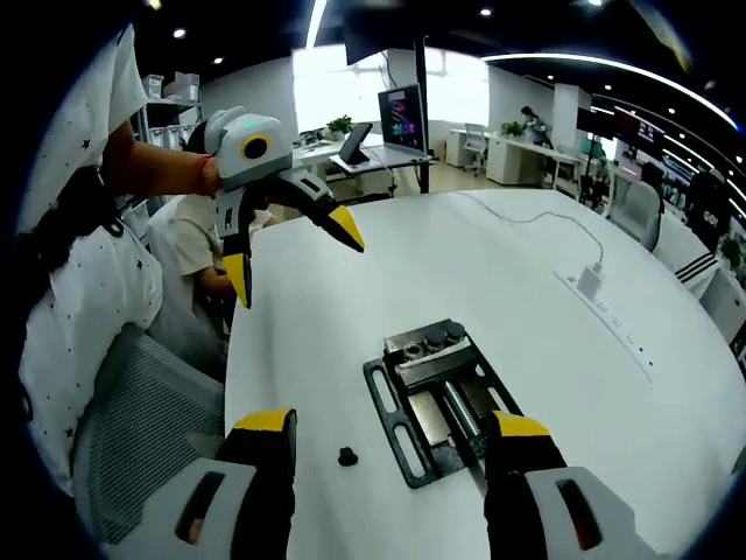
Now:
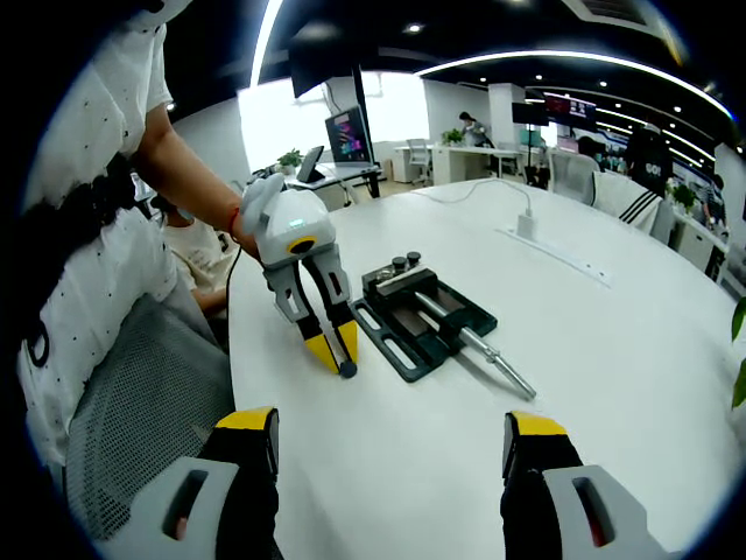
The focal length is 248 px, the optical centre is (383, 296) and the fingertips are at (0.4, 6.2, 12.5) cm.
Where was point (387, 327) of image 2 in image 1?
[403, 411]
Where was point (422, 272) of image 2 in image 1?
[461, 352]
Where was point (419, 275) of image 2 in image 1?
[455, 359]
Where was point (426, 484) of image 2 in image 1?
out of view
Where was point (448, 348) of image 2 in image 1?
[461, 464]
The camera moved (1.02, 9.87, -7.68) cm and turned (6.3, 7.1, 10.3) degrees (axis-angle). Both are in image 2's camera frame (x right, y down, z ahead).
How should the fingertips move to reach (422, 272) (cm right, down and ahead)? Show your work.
In image 1: (461, 352)
Lens distortion: small
With the camera's turn undone = (461, 352) rotated by (-6.3, -7.1, -10.3) degrees = (441, 367)
Disparity in y = 367 − 272 = 95 px
Pixels from centre = 367 − 296 = 71 px
Depth = (focal length × move down − pixels from centre × move ahead) ÷ disparity = (248 × 9.87 − 71 × (-7.68)) ÷ 95 = (2447.76 − (-545.28)) ÷ 95 = 2993.04 ÷ 95 = 31.5 cm
Right of the camera = (x − centre x) × depth ÷ focal length = (422 − 383) × 31.5 ÷ 248 = 5.0 cm
Down from the camera = (y − centre y) × depth ÷ focal length = (272 − 296) × 31.5 ÷ 248 = -3.0 cm
From the fingertips = (right, down, depth) − fingertips = (5.0, -3.0, 31.5) − (0.4, 6.2, 12.5) = (4.6, -9.2, 19.0) cm
Is that point where the fingertips would close? no
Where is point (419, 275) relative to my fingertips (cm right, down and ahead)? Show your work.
In image 1: (455, 359)
Lens distortion: small
With the camera's turn undone = (455, 359) rotated by (-6.3, -7.1, -10.3) degrees = (437, 375)
Disparity in y = 375 − 275 = 100 px
Pixels from centre = 375 − 296 = 79 px
Depth = (focal length × move down − pixels from centre × move ahead) ÷ disparity = (248 × 9.87 − 79 × (-7.68)) ÷ 100 = (2447.76 − (-606.72)) ÷ 100 = 3054.48 ÷ 100 = 30.5 cm
Right of the camera = (x − centre x) × depth ÷ focal length = (419 − 383) × 30.5 ÷ 248 = 4.4 cm
Down from the camera = (y − centre y) × depth ÷ focal length = (275 − 296) × 30.5 ÷ 248 = -2.6 cm
From the fingertips = (right, down, depth) − fingertips = (4.4, -2.6, 30.5) − (0.4, 6.2, 12.5) = (4.0, -8.8, 18.0) cm
Is that point where the fingertips would close? no
